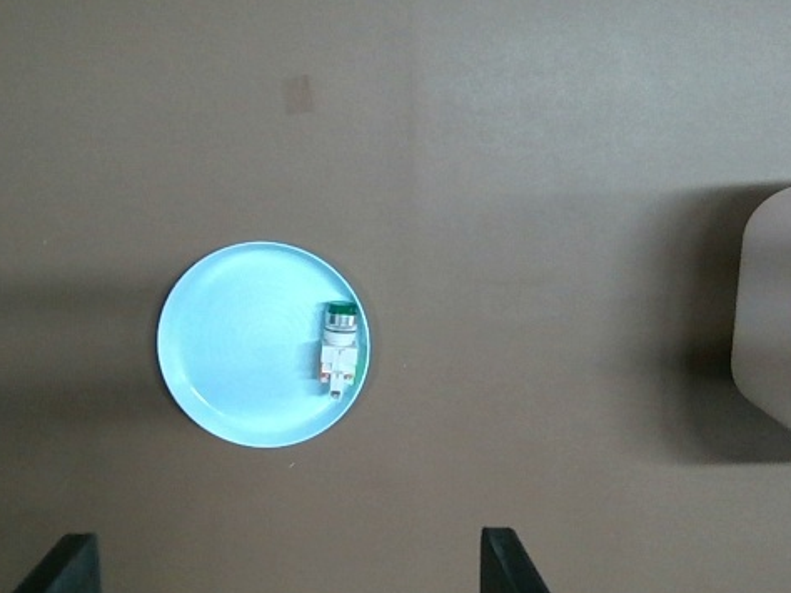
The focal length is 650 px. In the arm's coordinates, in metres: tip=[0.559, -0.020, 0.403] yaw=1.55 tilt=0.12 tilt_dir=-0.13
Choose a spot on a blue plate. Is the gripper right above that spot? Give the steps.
Blue plate: pixel (246, 311)
Going straight down, the gripper lands at: (328, 278)
Error right in the picture ≈ -0.072 m
Error up in the picture ≈ -0.029 m
Picture right, in the arm's axes = (cos(yaw), sin(yaw)) = (cos(1.55), sin(1.55)) = (0.021, 1.000)
Picture up, in the arm's axes = (-sin(yaw), cos(yaw)) = (-1.000, 0.021)
Move = error right * picture right + error up * picture up = -0.072 * (0.021, 1.000) + (-0.029) * (-1.000, 0.021) = (0.027, -0.073) m
New position = tip + move = (0.559, -0.020) + (0.027, -0.073) = (0.586, -0.093) m
Distance to move = sqrt(0.027^2 + (-0.073)^2) = 0.078 m
Lined up (within 0.02 m)? 0.078 >= 0.02, so no
